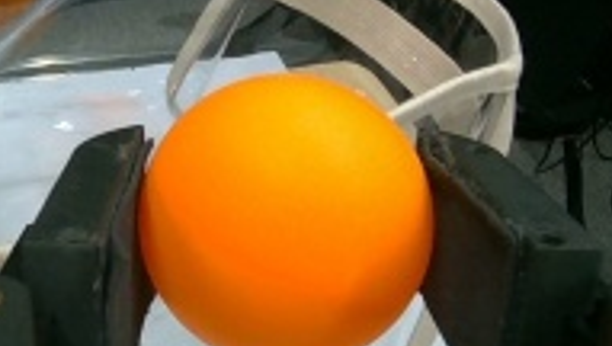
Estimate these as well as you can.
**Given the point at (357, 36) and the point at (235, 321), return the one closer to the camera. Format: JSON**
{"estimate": "point at (235, 321)"}

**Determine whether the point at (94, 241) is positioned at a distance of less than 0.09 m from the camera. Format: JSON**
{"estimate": true}

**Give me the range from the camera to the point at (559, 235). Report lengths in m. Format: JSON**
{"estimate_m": 0.078}

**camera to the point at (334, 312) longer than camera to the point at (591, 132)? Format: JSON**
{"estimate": false}

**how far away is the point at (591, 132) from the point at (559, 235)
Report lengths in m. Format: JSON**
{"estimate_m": 1.797}

